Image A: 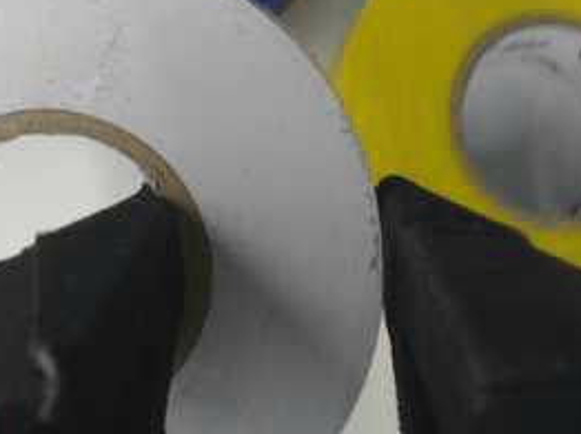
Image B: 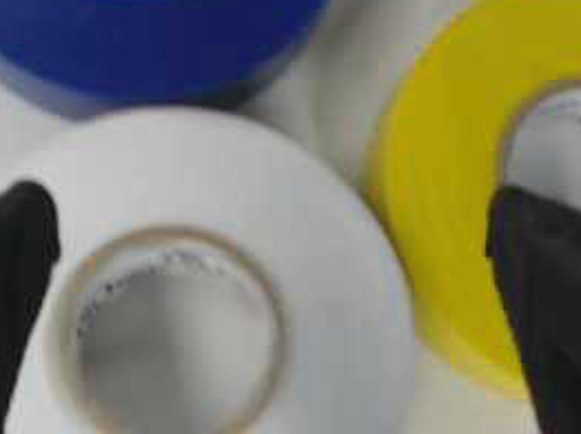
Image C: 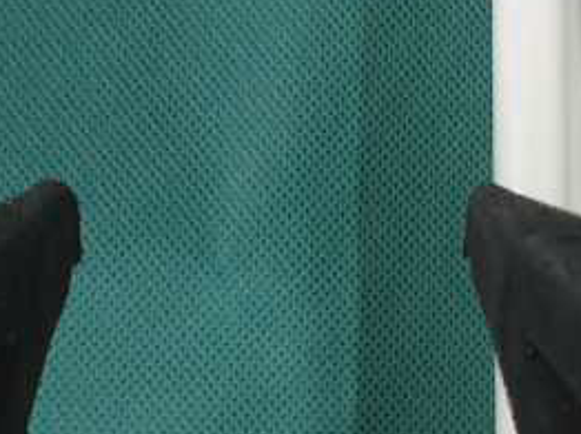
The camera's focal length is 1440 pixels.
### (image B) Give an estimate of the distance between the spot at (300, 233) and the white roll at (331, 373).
0.023 metres.

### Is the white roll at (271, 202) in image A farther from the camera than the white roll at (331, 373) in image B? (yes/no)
No.

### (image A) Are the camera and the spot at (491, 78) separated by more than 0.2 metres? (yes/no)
Yes.

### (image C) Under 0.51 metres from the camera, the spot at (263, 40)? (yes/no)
Yes.

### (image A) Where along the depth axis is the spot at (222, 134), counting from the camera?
0.141 metres.

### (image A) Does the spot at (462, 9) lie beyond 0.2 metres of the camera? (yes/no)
Yes.

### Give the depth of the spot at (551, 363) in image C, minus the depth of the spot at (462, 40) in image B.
-0.115 metres.

